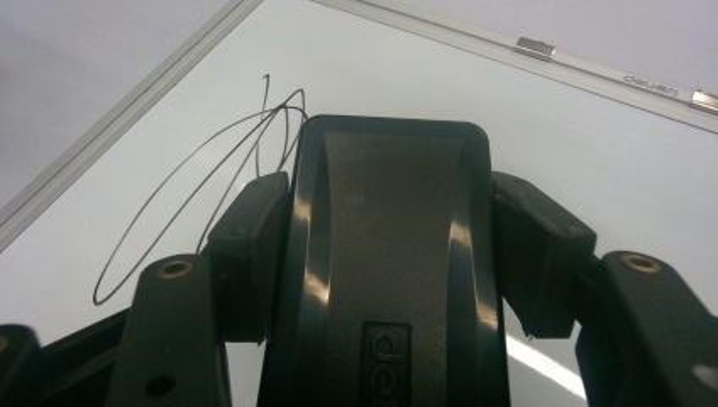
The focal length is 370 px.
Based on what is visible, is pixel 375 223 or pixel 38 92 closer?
pixel 375 223

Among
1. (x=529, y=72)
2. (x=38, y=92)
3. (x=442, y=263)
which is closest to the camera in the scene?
(x=442, y=263)

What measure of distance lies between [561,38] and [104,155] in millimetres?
252

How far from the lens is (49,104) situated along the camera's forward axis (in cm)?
21.2

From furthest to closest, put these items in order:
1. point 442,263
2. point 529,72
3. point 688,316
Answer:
point 529,72 > point 442,263 > point 688,316

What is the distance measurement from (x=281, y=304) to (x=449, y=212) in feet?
0.132

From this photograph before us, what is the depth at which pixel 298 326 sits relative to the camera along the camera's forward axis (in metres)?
0.072

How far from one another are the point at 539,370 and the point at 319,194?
0.339 feet

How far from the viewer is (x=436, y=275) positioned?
2.97 inches

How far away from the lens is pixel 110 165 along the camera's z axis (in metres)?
0.183

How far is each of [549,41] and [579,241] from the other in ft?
0.586

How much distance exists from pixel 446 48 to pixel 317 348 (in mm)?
175

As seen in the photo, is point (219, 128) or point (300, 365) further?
point (219, 128)

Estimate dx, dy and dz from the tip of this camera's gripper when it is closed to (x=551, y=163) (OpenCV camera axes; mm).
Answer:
(76, -24, 49)

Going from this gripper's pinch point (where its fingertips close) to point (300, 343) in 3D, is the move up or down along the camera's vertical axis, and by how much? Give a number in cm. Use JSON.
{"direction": "down", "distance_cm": 2.0}

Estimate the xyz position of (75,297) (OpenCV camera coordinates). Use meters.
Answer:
(-0.117, 0.039, 0.151)

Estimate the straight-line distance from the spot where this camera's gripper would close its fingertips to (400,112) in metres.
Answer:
0.085

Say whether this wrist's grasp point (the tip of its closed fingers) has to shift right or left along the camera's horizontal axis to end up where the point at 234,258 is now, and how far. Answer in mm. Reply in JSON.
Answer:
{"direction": "left", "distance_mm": 32}

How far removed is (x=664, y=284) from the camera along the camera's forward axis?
62 mm

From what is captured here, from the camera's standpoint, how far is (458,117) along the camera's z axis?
0.175 metres

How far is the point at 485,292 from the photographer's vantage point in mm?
75

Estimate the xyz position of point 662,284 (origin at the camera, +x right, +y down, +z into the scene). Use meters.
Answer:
(0.052, 0.014, 0.062)

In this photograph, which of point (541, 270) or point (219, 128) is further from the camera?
point (219, 128)

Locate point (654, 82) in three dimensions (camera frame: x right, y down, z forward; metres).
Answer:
(0.137, -0.056, 0.169)

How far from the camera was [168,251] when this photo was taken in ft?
0.517

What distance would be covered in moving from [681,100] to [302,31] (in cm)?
19.1

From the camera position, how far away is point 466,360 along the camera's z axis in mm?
70
